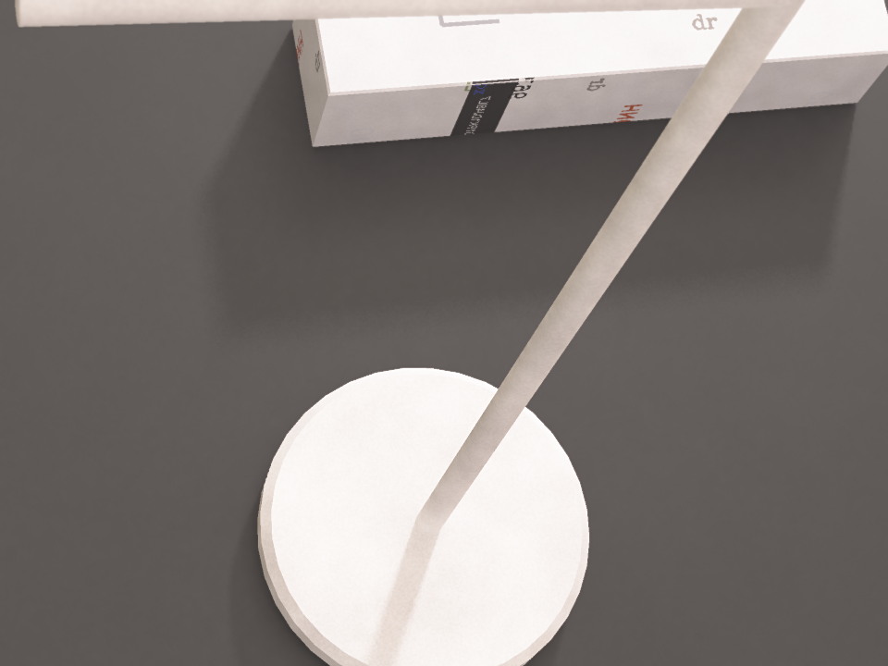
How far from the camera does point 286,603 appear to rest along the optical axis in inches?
26.20

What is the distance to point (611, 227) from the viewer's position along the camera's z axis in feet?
1.521

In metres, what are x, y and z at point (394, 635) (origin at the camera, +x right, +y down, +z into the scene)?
(-0.015, 0.090, 0.666)

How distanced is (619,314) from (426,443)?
85mm

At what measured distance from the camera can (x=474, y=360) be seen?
716 mm

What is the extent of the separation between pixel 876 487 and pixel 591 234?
12.4cm

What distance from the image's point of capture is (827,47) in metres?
0.735

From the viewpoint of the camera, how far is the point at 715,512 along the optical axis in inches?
28.09

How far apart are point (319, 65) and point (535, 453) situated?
0.457 ft

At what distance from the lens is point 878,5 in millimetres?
745

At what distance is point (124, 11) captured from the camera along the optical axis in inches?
13.37

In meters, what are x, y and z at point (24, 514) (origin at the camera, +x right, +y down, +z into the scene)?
(-0.126, 0.054, 0.672)

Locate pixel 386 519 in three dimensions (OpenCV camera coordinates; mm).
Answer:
(-17, 56, 678)

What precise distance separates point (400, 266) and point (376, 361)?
0.034m

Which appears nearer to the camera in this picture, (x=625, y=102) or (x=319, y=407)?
(x=319, y=407)

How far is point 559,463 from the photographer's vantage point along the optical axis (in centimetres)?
69.4

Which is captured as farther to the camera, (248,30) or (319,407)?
(248,30)

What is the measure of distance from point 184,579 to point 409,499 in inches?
2.82

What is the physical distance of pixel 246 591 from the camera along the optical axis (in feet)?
2.220

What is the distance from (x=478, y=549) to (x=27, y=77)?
21.1cm
